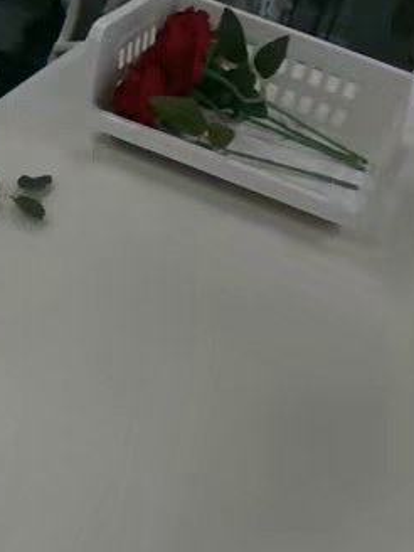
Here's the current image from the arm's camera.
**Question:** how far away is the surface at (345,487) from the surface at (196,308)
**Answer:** 210 mm

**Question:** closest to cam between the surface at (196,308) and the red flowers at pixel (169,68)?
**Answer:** The surface at (196,308)

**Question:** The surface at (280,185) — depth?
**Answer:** 744 mm

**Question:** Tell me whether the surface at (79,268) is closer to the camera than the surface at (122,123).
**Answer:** Yes

